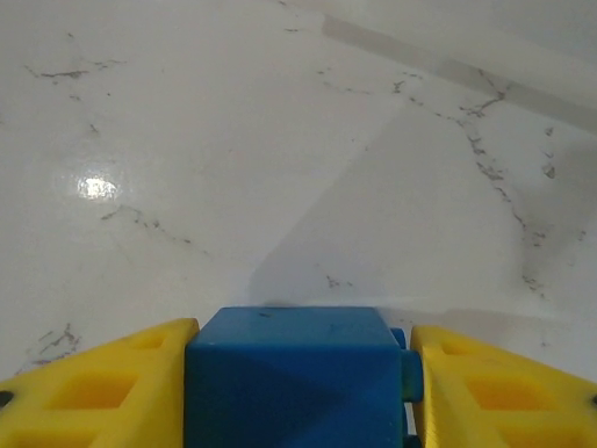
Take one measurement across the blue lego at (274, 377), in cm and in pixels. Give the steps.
Actual size ~ 4.3 cm
Edges: (185, 377), (422, 377)
Size in the image = 422 - 185 = 237 px
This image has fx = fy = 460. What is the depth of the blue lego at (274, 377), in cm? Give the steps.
Depth = focal length * actual size / size in the image = 460 * 4.3 / 237 = 8.3 cm
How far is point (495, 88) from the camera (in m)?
0.11
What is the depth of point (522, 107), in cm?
11.3
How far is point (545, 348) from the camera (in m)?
0.11
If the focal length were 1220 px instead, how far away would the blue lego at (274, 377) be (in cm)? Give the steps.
Depth = focal length * actual size / size in the image = 1220 * 4.3 / 237 = 22.1 cm
